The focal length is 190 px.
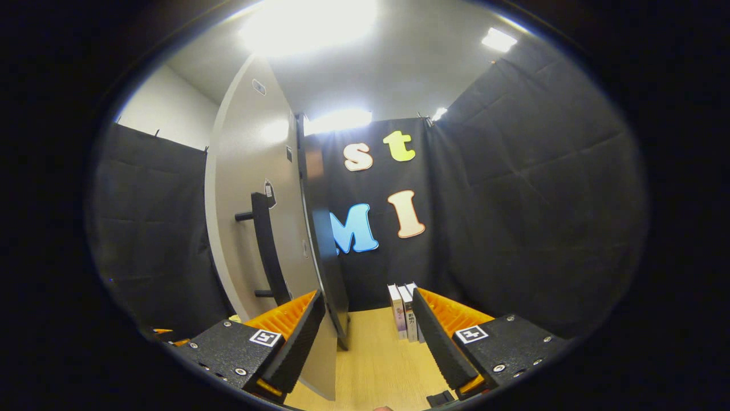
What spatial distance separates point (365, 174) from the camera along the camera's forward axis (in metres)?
1.082

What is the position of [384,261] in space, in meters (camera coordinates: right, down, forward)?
(0.101, 0.319, 0.956)

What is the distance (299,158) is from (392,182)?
2.256 feet

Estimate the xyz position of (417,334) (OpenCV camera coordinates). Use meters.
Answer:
(0.186, 0.510, 0.491)

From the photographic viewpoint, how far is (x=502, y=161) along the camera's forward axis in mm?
612

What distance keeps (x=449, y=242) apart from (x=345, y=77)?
224.0 centimetres

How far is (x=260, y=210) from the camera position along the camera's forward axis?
170 mm

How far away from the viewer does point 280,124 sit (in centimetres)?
34.8

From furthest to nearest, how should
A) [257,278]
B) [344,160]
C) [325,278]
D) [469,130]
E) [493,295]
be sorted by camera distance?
[344,160] > [469,130] > [493,295] > [325,278] > [257,278]

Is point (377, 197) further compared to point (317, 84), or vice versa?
point (317, 84)

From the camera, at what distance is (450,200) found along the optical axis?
947 millimetres

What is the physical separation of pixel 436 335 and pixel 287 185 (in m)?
0.395

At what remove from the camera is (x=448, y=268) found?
93.1cm

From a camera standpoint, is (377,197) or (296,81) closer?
(377,197)

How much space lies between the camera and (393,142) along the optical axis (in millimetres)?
1150

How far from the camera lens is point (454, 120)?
2.873 feet

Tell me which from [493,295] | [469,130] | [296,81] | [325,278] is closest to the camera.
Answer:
[325,278]

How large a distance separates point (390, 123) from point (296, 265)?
1.256 m

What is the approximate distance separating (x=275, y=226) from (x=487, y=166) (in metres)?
0.887

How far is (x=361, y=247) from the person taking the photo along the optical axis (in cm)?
95.3

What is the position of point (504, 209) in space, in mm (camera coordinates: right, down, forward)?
(608, -3, 627)

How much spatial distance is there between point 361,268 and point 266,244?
2.785 ft
